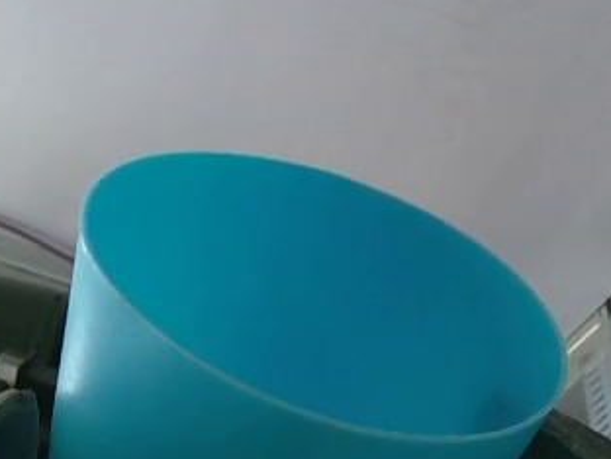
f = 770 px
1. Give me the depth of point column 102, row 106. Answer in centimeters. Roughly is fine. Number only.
68
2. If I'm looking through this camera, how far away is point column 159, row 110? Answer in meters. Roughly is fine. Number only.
0.67
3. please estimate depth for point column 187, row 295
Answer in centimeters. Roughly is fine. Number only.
16
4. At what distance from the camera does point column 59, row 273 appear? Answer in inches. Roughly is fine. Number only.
31
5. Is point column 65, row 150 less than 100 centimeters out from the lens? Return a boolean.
True
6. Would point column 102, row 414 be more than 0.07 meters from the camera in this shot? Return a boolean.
True
